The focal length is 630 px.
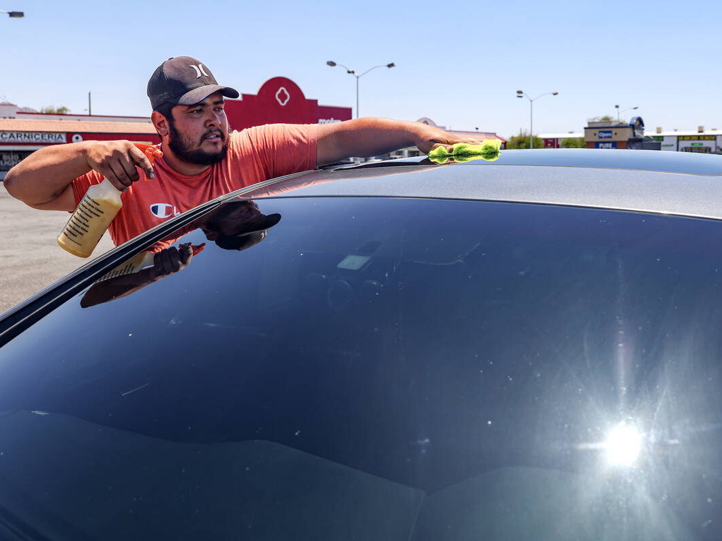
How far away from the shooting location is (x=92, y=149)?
8.02 ft

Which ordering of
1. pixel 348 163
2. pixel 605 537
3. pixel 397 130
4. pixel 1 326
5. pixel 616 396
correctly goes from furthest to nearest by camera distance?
pixel 397 130 → pixel 348 163 → pixel 1 326 → pixel 616 396 → pixel 605 537

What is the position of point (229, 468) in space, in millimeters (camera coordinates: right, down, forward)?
(-220, 333, 1064)

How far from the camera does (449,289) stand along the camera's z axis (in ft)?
4.23

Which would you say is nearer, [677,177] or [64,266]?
[677,177]

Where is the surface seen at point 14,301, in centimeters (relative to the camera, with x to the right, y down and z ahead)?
(-369, 33, 674)

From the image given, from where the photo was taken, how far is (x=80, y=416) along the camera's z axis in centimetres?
121

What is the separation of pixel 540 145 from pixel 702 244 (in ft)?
262

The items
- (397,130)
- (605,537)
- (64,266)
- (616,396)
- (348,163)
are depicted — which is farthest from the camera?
(64,266)

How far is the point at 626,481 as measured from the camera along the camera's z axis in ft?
3.01

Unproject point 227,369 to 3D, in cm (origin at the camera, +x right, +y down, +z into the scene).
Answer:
(-27, 20, 127)

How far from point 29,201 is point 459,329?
233 cm

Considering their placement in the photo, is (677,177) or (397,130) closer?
(677,177)

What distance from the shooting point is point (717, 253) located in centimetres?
118

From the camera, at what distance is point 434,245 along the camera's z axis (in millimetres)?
1415

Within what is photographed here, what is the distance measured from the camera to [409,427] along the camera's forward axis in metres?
1.08

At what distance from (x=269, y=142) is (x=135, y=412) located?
209 cm

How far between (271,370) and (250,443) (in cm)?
18

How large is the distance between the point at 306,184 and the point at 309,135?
1.21 meters

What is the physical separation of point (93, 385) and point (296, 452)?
482mm

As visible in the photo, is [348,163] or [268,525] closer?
[268,525]

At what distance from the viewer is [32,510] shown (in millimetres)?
1008

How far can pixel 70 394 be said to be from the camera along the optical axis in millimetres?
1274
